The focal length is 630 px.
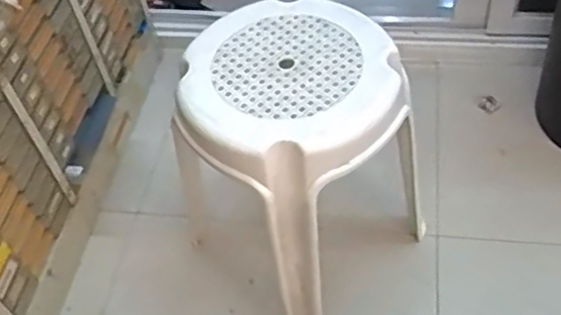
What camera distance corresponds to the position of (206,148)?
84.5 cm

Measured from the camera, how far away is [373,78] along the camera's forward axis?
86.3 centimetres

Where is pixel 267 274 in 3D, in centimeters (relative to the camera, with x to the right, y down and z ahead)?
(-2.4, 21.3, 114.4)

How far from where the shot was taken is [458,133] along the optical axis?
4.429 ft

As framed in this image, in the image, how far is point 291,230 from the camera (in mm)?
901

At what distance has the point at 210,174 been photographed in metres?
1.181

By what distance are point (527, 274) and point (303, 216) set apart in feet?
1.817

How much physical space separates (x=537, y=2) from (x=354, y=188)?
0.565 m

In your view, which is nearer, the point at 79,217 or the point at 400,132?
the point at 400,132

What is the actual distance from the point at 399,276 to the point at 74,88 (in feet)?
2.264

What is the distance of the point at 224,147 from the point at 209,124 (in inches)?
1.50

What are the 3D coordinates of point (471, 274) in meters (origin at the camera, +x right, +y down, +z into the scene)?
(0.367, 0.224, 1.196)

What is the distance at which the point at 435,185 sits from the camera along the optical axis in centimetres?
121.8

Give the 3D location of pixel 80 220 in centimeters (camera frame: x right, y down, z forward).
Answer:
(-38.3, 12.2, 121.7)

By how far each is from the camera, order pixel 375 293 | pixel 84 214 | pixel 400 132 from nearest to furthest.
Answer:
pixel 400 132 → pixel 375 293 → pixel 84 214

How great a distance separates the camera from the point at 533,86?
56.45 inches

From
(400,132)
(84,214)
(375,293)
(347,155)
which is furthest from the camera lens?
(84,214)

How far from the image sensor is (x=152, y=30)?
150.9 centimetres

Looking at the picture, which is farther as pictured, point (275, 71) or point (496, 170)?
point (496, 170)

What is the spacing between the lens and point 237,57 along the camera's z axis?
0.900 metres

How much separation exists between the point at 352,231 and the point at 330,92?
0.485m

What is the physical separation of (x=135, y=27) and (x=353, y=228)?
669mm
